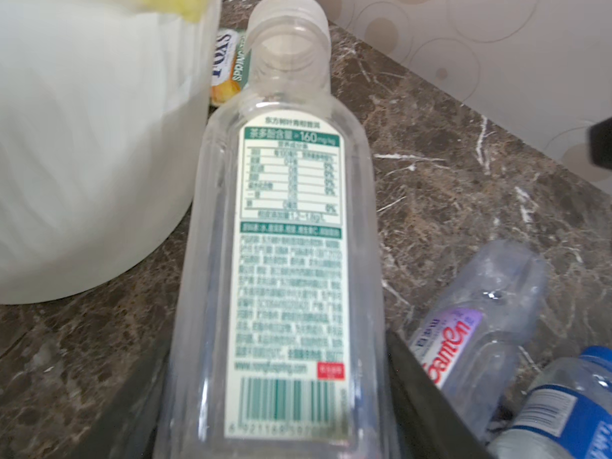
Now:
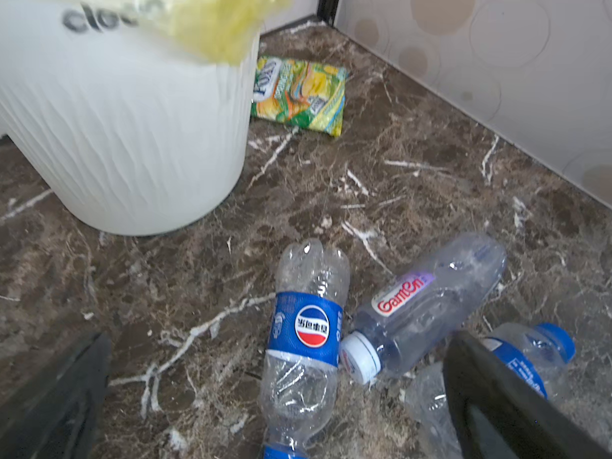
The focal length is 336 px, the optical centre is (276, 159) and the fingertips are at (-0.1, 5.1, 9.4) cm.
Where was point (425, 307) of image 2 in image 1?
[479, 365]
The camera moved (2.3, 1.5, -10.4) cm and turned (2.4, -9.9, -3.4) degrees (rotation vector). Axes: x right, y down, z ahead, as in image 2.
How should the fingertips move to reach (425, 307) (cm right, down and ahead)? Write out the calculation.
In image 1: (479, 365)
Lens distortion: small
Corrected for the turn = (479, 365) rotated by (-2.4, 9.9, 3.4) degrees = (561, 430)
Disparity in x = 561 − 425 = 136 px
Pixels from centre = 561 − 276 = 285 px
Depth = (focal length × move right − pixels from centre × move ahead) ÷ disparity = (336 × 2.3 − 285 × (-10.4)) ÷ 136 = (772.8 − (-2964)) ÷ 136 = 3736.8 ÷ 136 = 27.5 cm
Right of the camera ≈ 12.2 cm
Down from the camera ≈ 11.3 cm
From the fingertips = (right, down, depth) − fingertips = (12.2, 11.3, 27.5) − (-0.1, 5.1, 9.4) = (12.3, 6.2, 18.1) cm
Between the fingers? no
